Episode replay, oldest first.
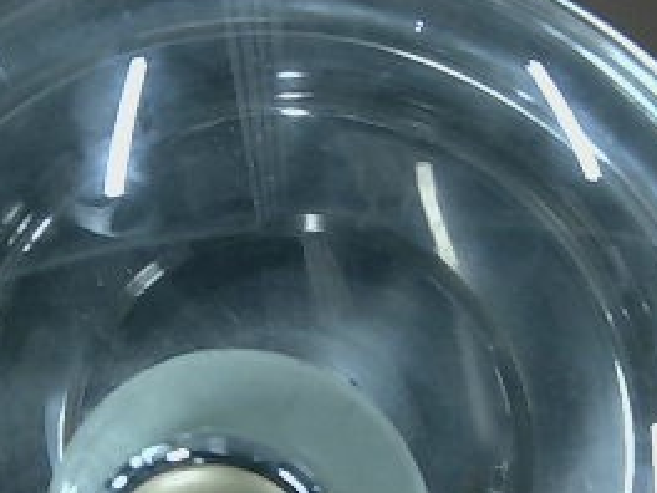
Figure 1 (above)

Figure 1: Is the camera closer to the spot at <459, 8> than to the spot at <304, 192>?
yes
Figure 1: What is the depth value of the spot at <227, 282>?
318 millimetres
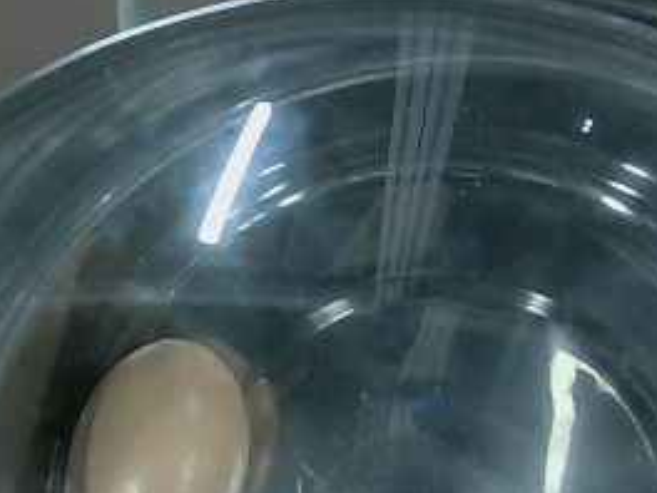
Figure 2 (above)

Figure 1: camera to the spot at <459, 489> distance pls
315 millimetres
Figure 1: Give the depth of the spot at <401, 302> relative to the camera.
317 millimetres
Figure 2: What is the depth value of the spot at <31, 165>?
205 millimetres
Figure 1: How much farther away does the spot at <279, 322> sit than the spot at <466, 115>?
57 millimetres
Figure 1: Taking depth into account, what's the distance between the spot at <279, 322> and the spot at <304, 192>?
39 millimetres
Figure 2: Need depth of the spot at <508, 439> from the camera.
284 millimetres
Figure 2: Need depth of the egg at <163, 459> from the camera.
261 millimetres
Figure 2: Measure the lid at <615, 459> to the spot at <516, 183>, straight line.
79 millimetres
